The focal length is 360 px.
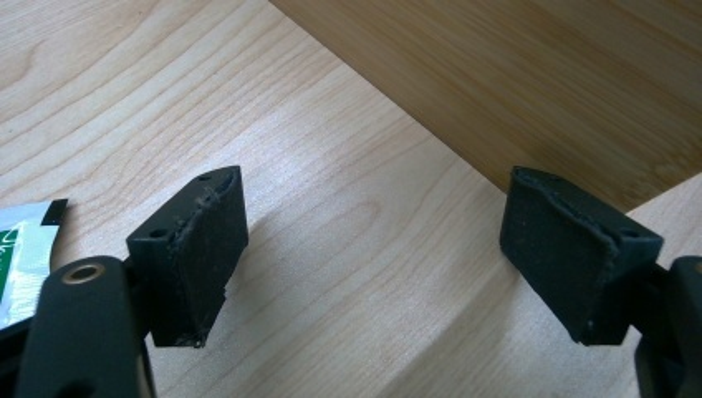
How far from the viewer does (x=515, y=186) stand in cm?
8.4

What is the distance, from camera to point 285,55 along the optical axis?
131 millimetres

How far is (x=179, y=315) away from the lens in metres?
0.067

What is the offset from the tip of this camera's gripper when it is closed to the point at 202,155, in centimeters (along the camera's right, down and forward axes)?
(-5.7, -1.6, 0.1)

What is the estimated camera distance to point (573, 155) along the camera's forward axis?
0.082m

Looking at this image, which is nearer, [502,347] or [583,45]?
[583,45]

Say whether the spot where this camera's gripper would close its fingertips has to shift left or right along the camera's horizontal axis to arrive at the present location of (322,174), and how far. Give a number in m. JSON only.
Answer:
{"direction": "left", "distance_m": 0.019}

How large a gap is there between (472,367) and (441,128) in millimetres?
68

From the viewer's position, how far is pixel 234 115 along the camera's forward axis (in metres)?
0.119

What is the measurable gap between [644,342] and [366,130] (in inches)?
3.39

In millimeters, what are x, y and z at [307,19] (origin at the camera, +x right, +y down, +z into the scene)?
(-16, -66, 130)

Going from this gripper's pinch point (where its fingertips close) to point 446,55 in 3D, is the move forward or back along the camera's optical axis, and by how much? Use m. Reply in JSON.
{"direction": "back", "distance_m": 0.019}

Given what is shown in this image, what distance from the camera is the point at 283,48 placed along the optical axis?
13.2 cm

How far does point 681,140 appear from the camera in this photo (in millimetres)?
64

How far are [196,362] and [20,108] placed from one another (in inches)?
4.16

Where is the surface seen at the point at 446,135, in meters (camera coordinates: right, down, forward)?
(0.030, -0.020, 0.112)

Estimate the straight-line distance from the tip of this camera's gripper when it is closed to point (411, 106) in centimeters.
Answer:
3.4

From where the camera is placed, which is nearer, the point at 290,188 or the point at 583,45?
the point at 583,45

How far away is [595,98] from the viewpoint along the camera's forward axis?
7.1cm

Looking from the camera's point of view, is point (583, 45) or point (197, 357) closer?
point (583, 45)

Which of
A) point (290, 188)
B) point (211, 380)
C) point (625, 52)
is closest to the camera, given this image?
point (625, 52)

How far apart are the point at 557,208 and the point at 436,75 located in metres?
0.049

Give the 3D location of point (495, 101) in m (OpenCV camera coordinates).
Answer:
(0.036, -0.024, 0.090)

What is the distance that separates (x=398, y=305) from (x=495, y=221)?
38mm

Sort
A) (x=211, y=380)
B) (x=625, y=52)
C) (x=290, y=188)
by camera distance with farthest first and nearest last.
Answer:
(x=290, y=188) > (x=211, y=380) > (x=625, y=52)

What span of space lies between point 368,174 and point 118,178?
76 millimetres

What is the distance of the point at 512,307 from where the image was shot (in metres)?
0.095
